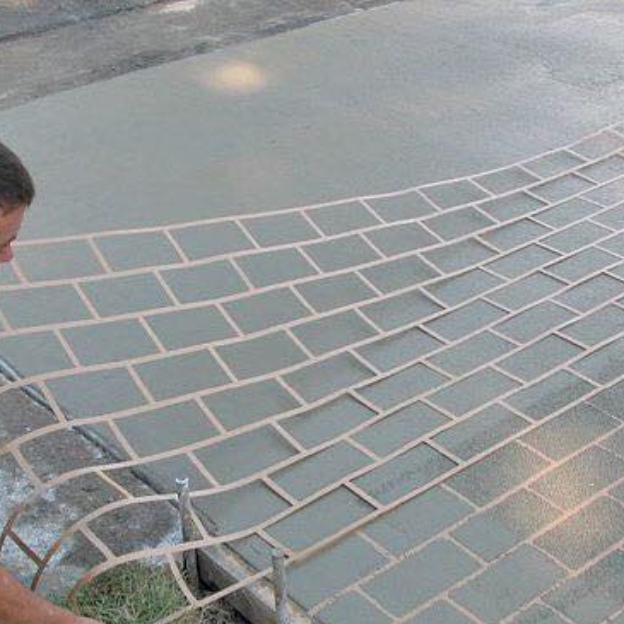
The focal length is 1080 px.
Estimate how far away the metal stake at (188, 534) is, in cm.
265.2
